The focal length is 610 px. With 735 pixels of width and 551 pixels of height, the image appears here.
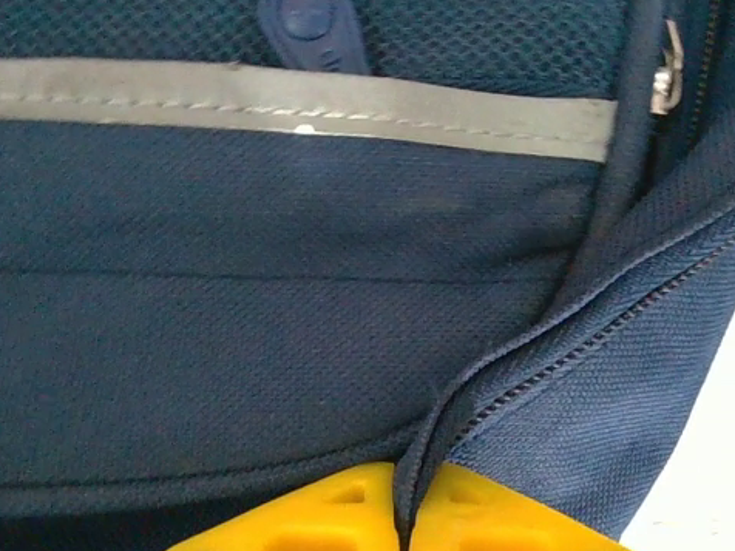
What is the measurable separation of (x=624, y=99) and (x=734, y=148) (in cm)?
2.3

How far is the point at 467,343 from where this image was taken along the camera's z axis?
0.11 m

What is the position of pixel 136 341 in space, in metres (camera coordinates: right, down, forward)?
(-0.041, 0.012, 0.109)

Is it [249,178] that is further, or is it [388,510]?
[249,178]

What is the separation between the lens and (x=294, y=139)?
4.33 inches

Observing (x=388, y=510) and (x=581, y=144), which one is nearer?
(x=388, y=510)

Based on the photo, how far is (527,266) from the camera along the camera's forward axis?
0.12m

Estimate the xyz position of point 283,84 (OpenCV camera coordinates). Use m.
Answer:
(-0.015, -0.033, 0.108)

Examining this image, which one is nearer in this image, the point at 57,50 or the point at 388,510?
the point at 388,510

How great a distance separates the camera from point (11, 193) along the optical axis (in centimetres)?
10.7

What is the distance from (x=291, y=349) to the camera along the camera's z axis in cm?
11.0

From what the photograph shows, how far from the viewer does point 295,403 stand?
10.8 cm

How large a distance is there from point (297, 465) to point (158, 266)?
44 millimetres

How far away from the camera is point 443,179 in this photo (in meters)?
0.11

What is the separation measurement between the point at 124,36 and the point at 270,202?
3.7cm

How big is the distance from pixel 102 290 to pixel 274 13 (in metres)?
0.06

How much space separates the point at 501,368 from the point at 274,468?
0.04 metres

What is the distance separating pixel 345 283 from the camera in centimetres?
11.3

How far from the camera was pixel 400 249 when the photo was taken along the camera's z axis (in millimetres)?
115

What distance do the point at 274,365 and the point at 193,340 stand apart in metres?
0.01

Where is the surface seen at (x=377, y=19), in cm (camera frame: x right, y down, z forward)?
(0.2, -4.7, 11.3)
